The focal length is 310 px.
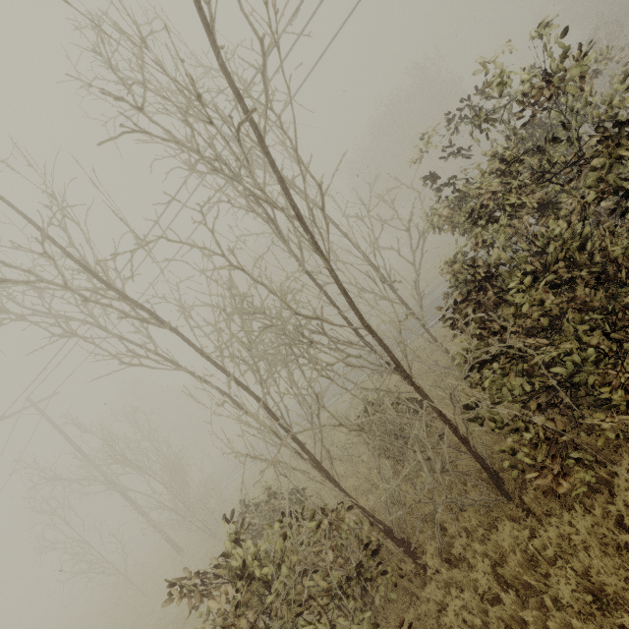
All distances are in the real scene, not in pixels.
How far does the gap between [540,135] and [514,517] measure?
7824 mm

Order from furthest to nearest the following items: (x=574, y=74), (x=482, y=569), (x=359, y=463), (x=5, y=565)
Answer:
1. (x=5, y=565)
2. (x=359, y=463)
3. (x=482, y=569)
4. (x=574, y=74)

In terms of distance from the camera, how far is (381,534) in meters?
5.89

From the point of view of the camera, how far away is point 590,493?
479 centimetres

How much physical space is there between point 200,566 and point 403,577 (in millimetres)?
12473

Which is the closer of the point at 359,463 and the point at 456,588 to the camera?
the point at 456,588

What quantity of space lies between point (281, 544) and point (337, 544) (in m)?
1.73

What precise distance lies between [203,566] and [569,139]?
18262 millimetres

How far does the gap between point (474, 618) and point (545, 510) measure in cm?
200

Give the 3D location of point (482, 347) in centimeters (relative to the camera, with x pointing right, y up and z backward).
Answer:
(277, -54, -520)

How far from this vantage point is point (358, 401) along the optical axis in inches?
583

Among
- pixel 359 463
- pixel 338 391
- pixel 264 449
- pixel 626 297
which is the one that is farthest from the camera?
pixel 264 449

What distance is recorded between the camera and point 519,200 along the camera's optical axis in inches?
147

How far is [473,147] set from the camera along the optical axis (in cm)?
2989

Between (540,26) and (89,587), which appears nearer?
(540,26)

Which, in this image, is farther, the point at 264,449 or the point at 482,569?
the point at 264,449

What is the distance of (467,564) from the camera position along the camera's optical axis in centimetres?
553

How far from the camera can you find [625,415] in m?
3.94

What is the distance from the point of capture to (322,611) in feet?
13.6

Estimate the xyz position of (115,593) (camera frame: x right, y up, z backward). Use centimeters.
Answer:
(-1415, -1981, -2236)

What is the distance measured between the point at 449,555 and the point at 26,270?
27.6ft
